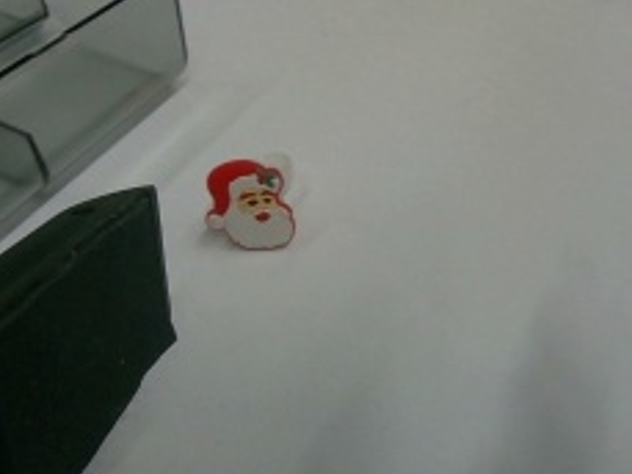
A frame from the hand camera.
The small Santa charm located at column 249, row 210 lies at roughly 6.2 in from the camera.
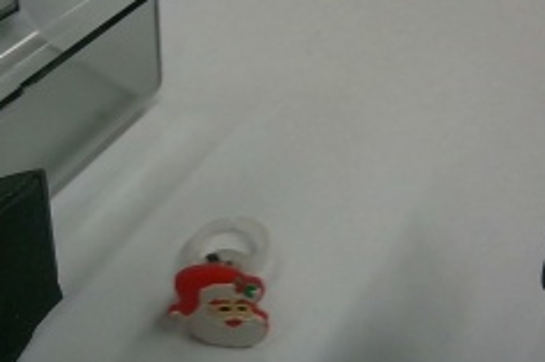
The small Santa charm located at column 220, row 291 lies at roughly 4.2 in from the camera.
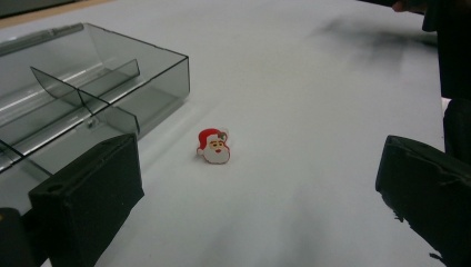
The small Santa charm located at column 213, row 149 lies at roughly 6.5 in from the camera.
